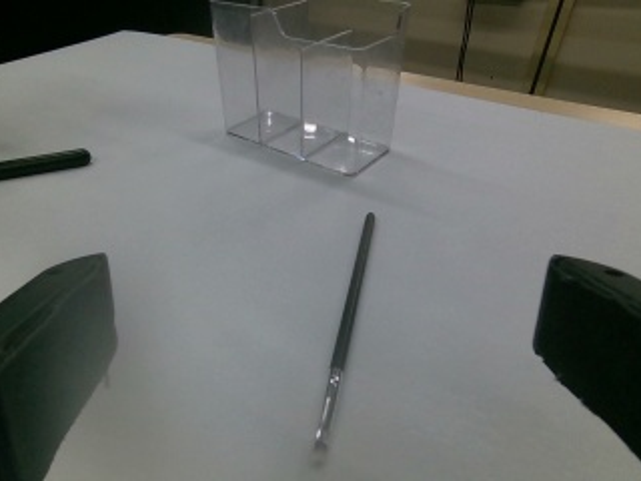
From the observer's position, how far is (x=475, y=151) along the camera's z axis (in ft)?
1.095

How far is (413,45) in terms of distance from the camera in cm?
145.7

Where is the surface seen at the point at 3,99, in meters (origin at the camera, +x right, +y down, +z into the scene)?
(-0.326, -0.145, 0.416)

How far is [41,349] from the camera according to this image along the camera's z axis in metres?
0.058

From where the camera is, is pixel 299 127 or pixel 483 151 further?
pixel 483 151

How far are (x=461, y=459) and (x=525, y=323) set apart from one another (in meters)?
0.076

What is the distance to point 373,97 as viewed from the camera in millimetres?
280

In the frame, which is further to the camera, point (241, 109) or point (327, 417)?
point (241, 109)

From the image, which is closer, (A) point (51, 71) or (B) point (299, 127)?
(B) point (299, 127)

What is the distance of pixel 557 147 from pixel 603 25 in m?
1.133

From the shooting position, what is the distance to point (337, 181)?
29.7 centimetres

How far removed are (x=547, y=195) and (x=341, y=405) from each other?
8.02 inches

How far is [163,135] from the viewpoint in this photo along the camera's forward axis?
35.4 centimetres

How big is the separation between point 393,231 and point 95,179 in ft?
0.688

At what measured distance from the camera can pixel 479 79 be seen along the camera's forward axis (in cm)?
141.7

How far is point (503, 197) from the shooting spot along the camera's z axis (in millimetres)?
284

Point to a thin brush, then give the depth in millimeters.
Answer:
(347, 323), 196 millimeters

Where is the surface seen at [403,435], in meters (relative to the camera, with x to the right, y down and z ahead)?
(0.029, 0.070, 0.158)
